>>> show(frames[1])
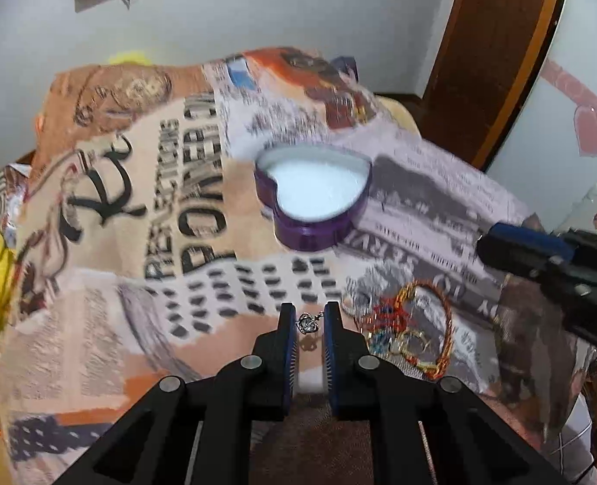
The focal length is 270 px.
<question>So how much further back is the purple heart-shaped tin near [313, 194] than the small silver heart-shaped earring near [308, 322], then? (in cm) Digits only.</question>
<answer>7.9</answer>
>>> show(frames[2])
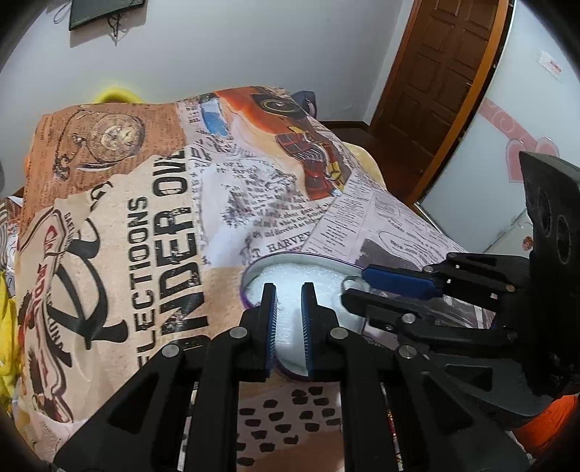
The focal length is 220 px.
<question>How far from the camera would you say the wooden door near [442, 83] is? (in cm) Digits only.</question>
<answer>109.5</answer>
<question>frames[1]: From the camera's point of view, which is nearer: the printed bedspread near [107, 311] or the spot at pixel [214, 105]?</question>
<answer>printed bedspread near [107, 311]</answer>
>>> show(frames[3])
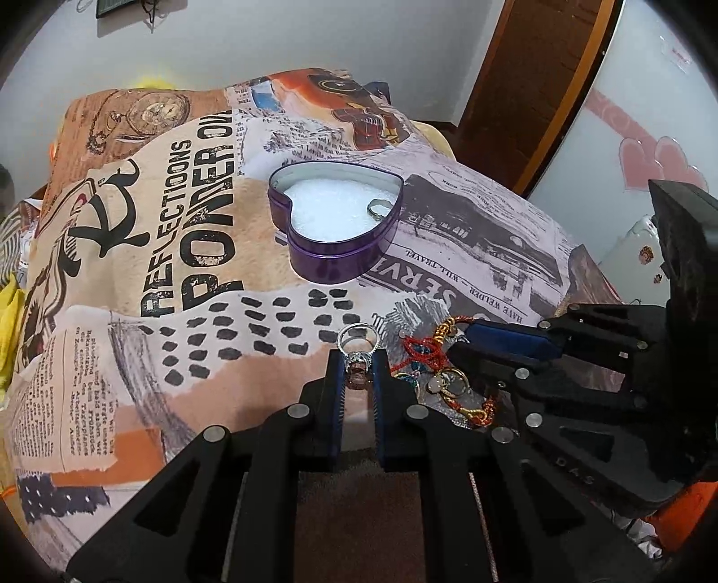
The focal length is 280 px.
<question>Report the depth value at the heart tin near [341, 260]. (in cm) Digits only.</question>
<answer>16.0</answer>
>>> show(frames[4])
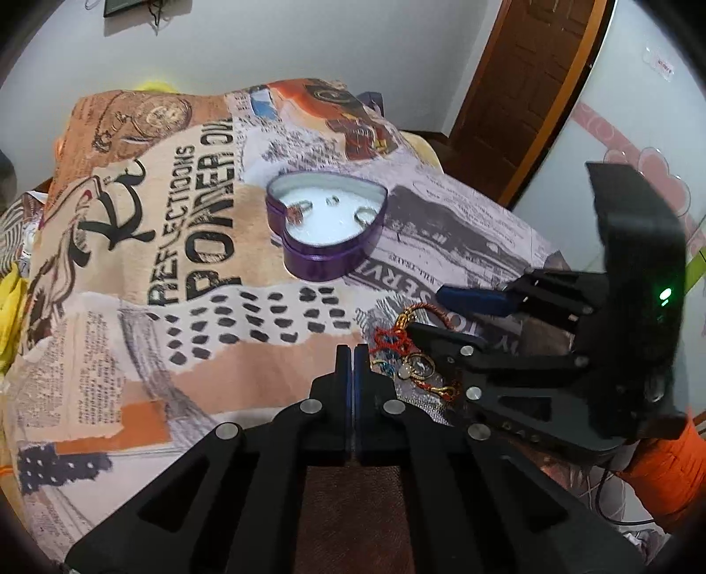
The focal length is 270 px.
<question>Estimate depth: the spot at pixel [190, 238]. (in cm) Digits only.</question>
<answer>17.4</answer>
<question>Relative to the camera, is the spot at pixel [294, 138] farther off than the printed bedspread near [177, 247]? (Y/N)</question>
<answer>Y</answer>
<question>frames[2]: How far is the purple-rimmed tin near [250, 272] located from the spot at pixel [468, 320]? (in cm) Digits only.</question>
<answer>23.8</answer>
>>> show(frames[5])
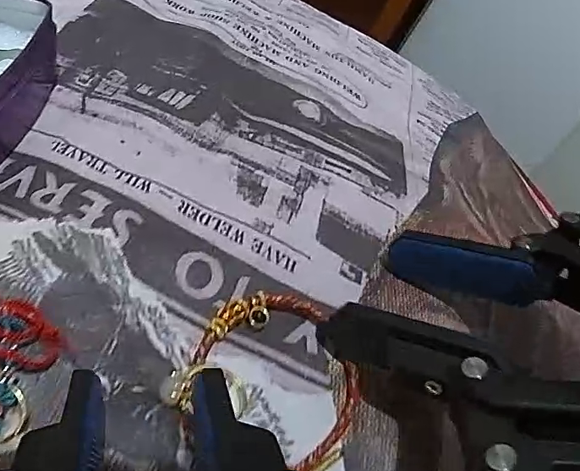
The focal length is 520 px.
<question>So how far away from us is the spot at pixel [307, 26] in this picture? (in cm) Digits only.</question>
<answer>28.6</answer>
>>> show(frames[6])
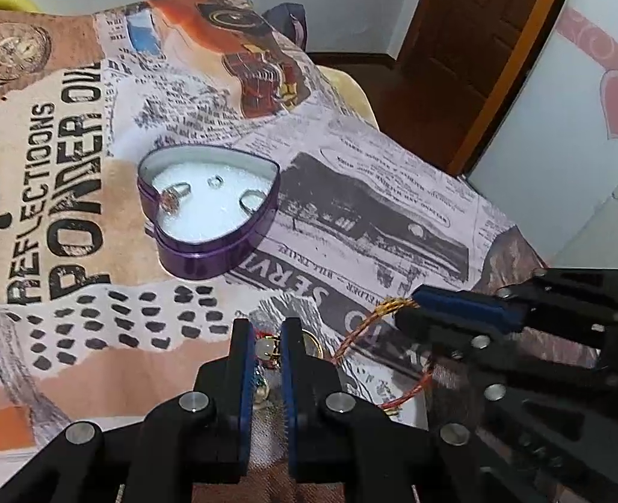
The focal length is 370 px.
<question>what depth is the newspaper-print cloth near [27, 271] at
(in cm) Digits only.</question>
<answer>17.7</answer>
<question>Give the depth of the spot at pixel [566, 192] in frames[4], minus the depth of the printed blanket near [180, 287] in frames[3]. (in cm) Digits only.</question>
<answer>67.8</answer>
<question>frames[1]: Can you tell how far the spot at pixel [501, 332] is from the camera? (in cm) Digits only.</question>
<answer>14.3</answer>
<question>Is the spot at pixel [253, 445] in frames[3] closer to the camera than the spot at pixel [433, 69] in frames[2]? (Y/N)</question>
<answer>Y</answer>
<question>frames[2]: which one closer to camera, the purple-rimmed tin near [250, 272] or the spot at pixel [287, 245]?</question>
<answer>purple-rimmed tin near [250, 272]</answer>
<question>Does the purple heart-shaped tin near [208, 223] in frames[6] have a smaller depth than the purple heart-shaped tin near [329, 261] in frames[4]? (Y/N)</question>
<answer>N</answer>
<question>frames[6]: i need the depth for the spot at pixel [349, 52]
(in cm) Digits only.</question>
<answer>189.0</answer>
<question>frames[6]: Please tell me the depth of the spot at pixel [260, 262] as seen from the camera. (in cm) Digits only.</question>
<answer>23.8</answer>
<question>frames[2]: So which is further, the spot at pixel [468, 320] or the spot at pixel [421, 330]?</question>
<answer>spot at pixel [468, 320]</answer>
